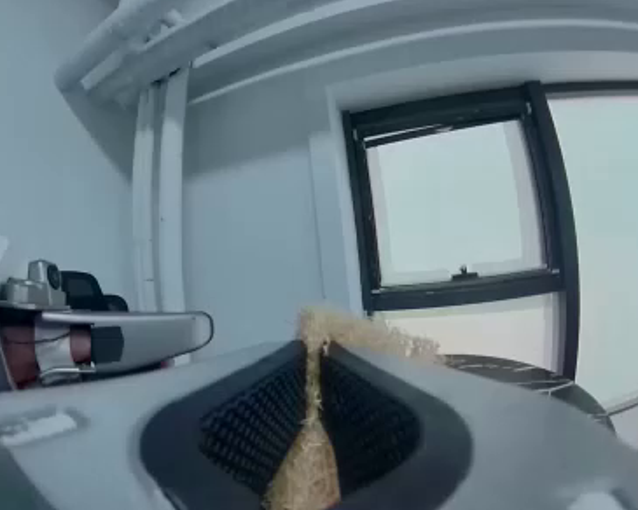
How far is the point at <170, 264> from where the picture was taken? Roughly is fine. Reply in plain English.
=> The depth of the point at <170, 264> is 36 in.
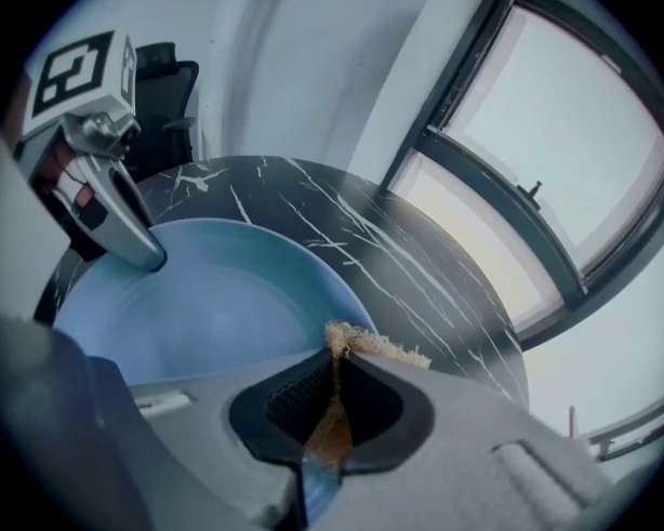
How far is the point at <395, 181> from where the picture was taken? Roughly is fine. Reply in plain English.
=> The depth of the point at <395, 181> is 23 in.
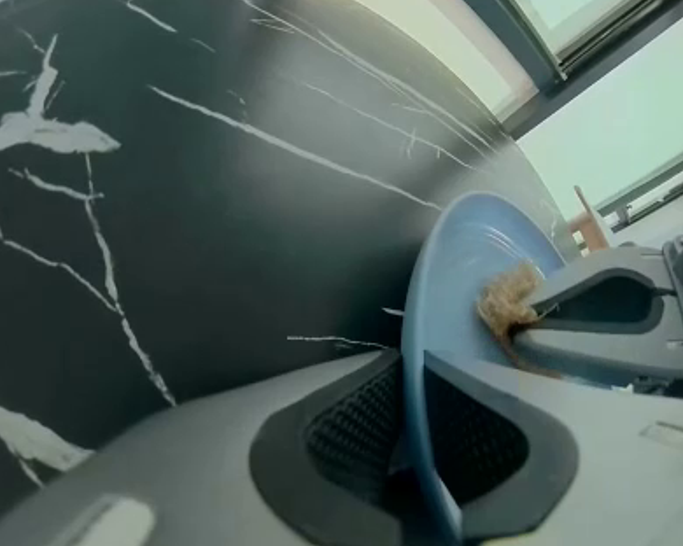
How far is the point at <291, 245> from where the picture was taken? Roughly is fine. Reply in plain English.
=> The depth of the point at <291, 245> is 5 in.
